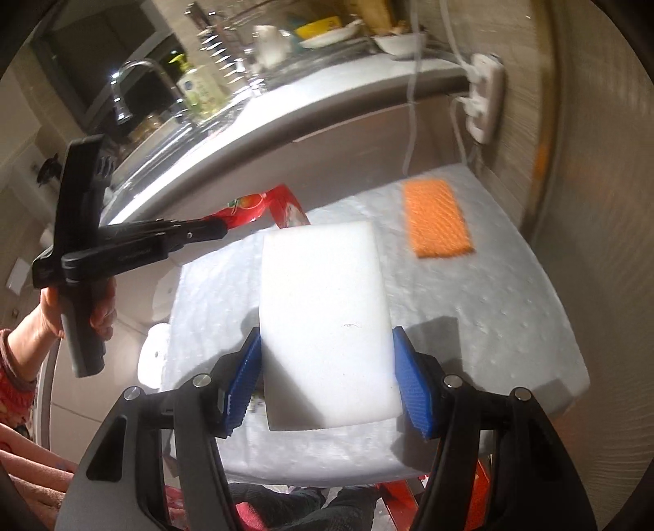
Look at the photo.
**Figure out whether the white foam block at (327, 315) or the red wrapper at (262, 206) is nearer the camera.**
the white foam block

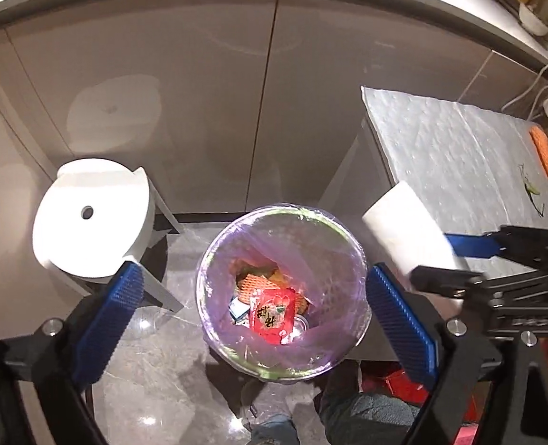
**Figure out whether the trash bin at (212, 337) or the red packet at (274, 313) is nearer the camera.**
the trash bin

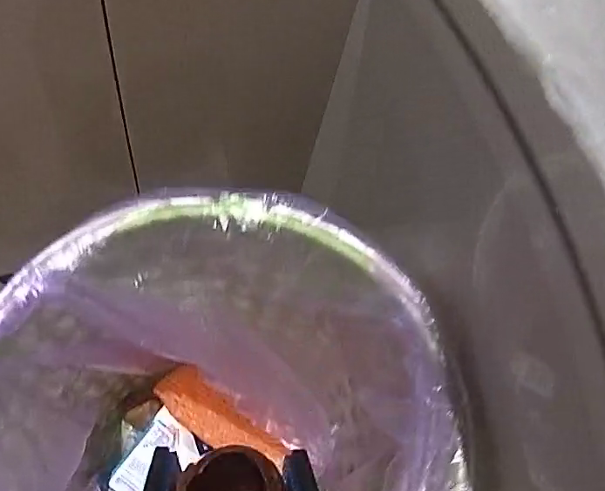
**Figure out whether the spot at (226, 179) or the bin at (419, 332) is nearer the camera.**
the bin at (419, 332)

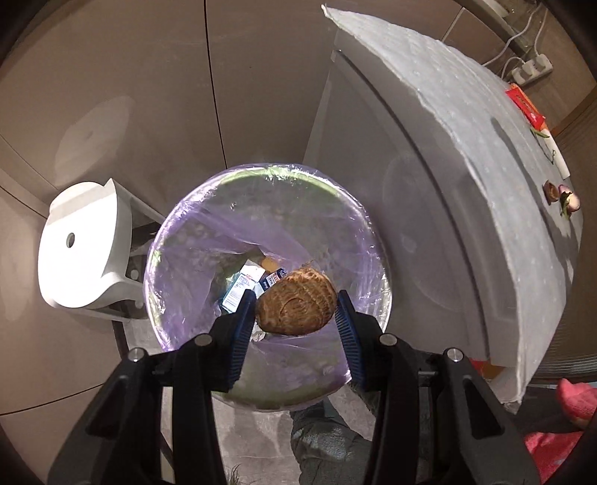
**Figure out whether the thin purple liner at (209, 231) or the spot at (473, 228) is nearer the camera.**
the spot at (473, 228)

